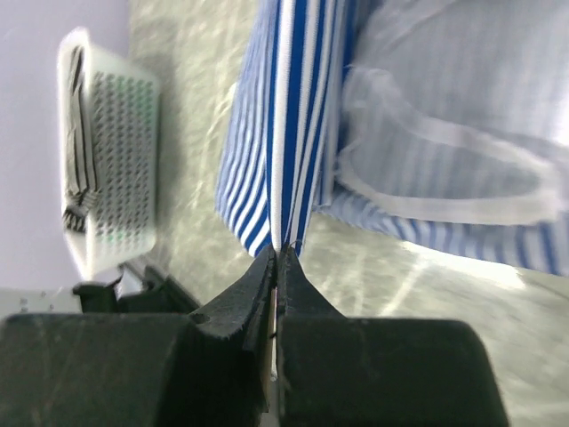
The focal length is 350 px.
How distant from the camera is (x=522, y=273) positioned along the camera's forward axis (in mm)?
165

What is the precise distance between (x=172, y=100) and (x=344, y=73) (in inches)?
13.13

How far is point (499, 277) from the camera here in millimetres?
174

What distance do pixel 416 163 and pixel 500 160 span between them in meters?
0.046

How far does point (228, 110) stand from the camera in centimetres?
37.0

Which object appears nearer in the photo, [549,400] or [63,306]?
[549,400]

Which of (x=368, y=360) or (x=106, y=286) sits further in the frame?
(x=106, y=286)

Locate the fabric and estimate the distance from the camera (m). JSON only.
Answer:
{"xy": [293, 133], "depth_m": 0.135}

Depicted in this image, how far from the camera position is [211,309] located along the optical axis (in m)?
0.083

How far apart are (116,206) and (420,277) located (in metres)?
0.439

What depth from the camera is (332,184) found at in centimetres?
24.6

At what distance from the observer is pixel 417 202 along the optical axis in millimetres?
206

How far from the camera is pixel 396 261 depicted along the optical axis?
0.219 m

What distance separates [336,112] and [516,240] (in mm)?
128

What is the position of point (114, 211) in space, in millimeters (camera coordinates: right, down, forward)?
(-253, -1, 495)

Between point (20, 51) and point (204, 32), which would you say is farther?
point (20, 51)

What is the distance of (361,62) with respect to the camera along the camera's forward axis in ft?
0.757

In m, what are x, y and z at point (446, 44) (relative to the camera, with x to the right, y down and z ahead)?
(0.084, -0.090, 0.187)
